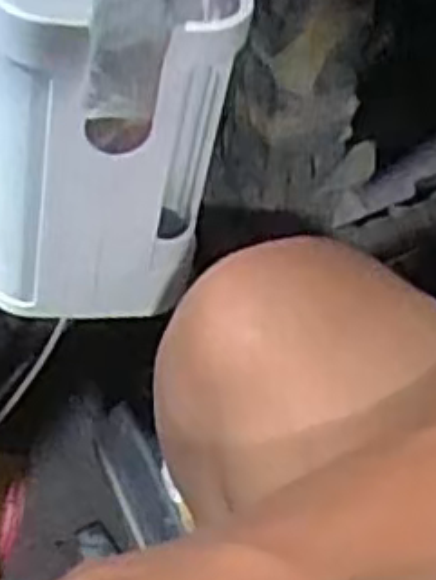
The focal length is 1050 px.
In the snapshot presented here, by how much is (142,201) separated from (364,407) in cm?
12.7

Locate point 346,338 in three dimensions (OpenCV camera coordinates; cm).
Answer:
(4.6, 1.8, 38.2)

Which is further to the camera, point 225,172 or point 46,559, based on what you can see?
point 46,559

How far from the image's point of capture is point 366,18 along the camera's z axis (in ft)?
1.590

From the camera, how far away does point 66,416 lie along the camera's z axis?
2.541 ft

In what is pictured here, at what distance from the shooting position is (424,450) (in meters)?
0.328

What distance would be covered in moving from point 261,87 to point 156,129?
0.101 metres

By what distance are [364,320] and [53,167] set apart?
0.134 meters

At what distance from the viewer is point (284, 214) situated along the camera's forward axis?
1.789 feet

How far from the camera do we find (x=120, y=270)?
1.506 feet

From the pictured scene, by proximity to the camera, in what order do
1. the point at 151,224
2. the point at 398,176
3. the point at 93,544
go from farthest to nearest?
1. the point at 398,176
2. the point at 93,544
3. the point at 151,224

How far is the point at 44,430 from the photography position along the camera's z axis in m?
0.773

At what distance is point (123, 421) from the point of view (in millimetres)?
570

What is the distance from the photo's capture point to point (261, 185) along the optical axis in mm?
529

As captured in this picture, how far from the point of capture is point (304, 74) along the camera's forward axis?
0.491 meters

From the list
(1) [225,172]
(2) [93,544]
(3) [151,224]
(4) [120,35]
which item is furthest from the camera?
(2) [93,544]

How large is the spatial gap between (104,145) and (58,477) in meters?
0.405

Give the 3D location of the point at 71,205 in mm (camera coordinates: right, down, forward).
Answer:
(-59, -34, 428)

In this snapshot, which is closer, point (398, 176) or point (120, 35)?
point (120, 35)

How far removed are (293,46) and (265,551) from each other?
0.824 ft

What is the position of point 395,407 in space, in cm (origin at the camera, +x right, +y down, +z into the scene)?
(6.2, 4.2, 37.1)

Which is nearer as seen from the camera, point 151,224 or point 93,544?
point 151,224

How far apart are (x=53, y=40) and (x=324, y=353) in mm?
146
